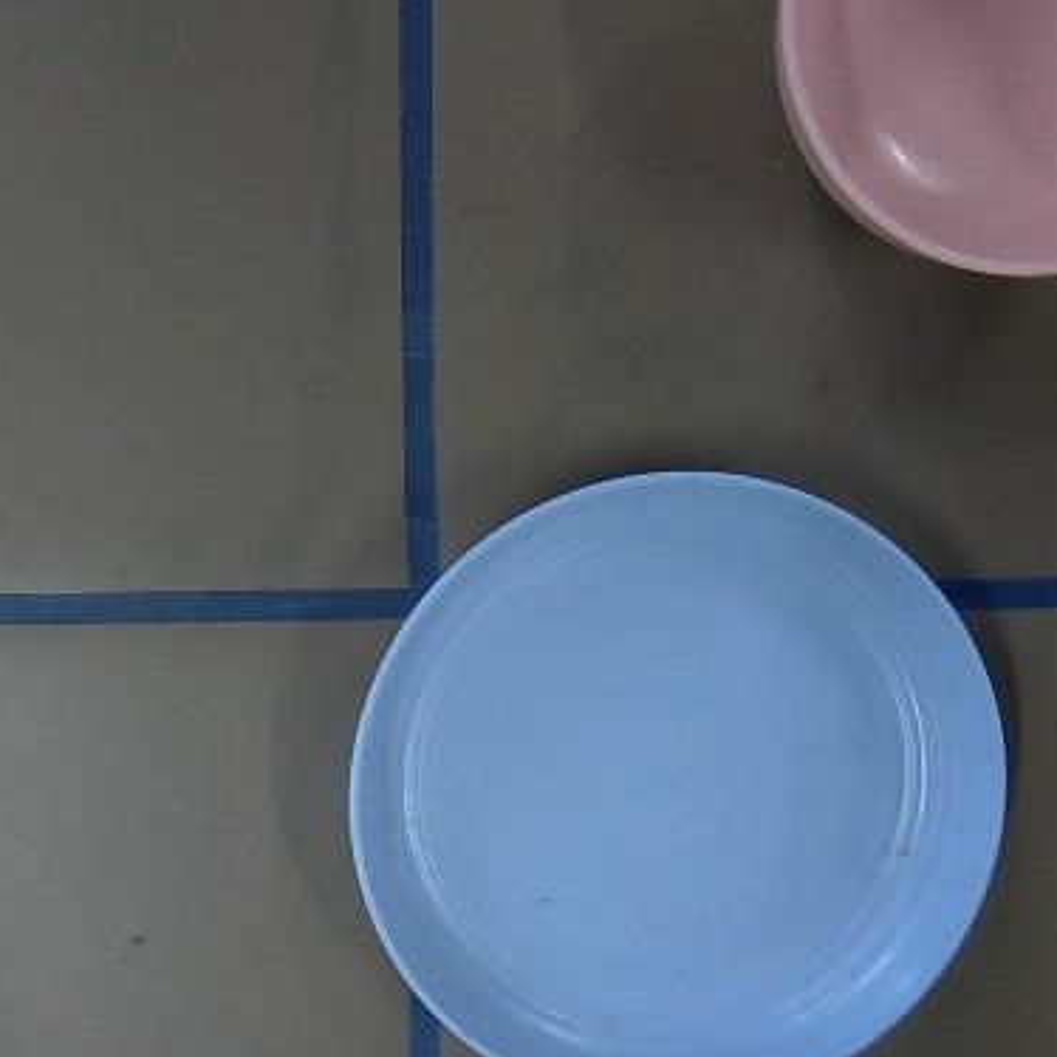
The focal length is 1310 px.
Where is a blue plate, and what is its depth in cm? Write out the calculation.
Position in the image: (676, 787)
Edges: (351, 791), (1004, 791)
Span in pixels = 1004 - 351 = 653 px
True span: about 20.2 cm
Depth = focal length * true span / span in pixels = 1310 * 20.2 / 653 = 40.5 cm
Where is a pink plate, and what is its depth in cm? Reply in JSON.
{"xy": [1024, 114], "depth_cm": 39.1}
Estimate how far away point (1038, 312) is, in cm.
40.6
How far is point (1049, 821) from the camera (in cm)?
42.7
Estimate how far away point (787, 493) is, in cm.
38.8
